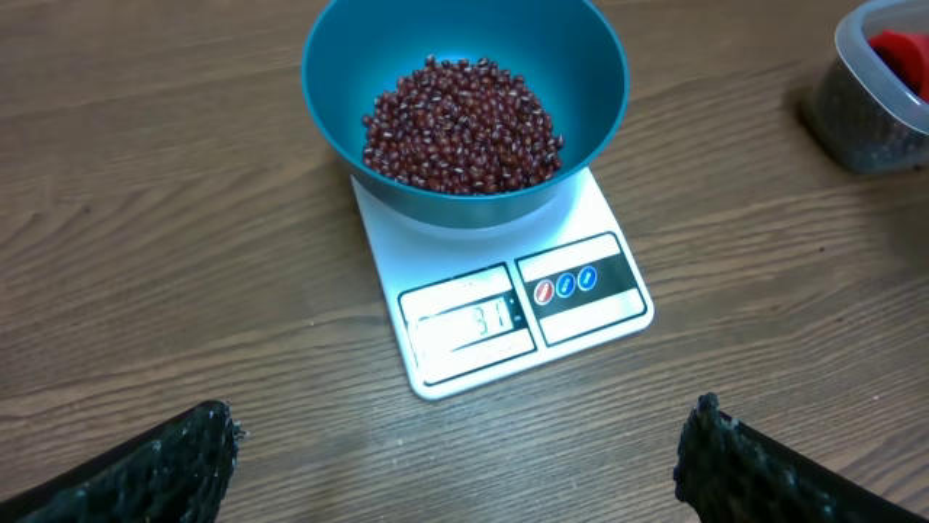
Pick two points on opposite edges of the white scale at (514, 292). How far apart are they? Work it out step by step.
Real size ≈ 15.0 cm
Edge pixels: (385, 293), (615, 222)
Size in the image = √((615 − 385)² + (293 − 222)²) = 241 px
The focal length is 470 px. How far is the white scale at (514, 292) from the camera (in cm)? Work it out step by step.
Depth = focal length × real size / size in the image = 470 × 15.0 / 241 = 29.3 cm
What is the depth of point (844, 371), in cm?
28.8
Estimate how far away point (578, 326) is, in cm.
27.6
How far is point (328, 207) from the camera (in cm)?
31.9
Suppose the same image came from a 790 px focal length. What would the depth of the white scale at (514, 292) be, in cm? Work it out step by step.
Depth = focal length × real size / size in the image = 790 × 15.0 / 241 = 49.2 cm
